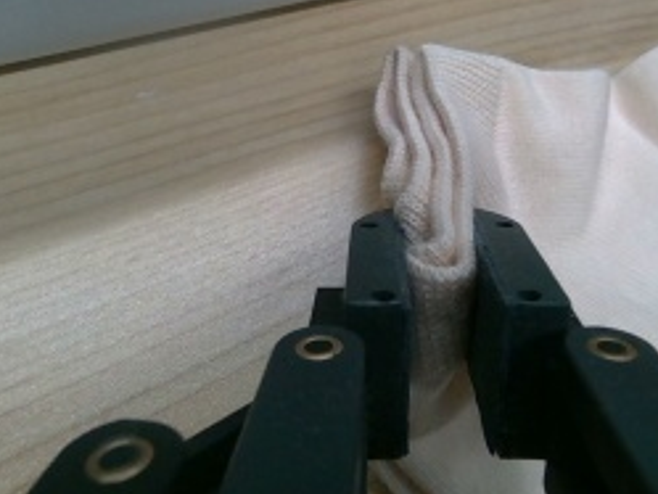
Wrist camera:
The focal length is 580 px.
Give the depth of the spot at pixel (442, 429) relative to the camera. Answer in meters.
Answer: 0.09m
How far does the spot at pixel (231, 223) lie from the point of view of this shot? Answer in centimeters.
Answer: 12cm
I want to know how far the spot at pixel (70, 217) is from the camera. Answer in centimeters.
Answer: 12cm
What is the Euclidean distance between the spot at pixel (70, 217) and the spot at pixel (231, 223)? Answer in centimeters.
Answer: 3cm
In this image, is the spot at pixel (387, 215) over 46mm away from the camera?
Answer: yes
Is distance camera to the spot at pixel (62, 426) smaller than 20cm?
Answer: yes
